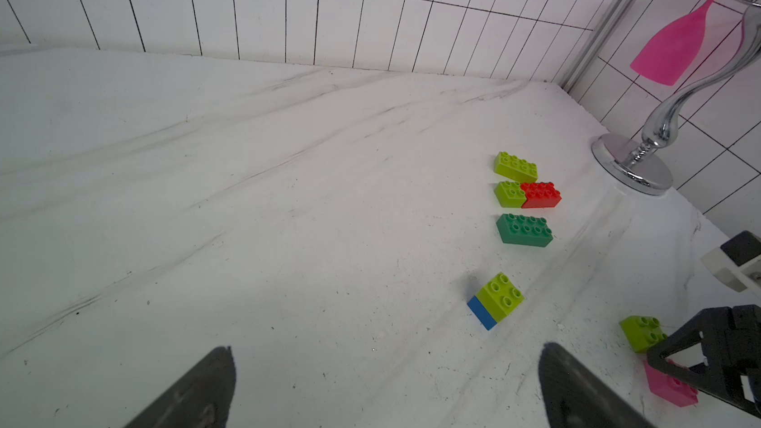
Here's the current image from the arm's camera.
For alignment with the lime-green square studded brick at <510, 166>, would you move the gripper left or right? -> right
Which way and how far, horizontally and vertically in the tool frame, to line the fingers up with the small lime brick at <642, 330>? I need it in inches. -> 11.3 to the right, then 7.7 down
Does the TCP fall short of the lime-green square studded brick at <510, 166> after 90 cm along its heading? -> No.
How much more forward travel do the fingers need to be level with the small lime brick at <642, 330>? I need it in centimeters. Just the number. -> 16.6
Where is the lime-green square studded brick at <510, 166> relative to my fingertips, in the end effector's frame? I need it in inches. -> 7.9 to the right, then 4.0 down, then 14.4 forward
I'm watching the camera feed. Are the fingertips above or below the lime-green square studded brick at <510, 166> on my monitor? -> Below.
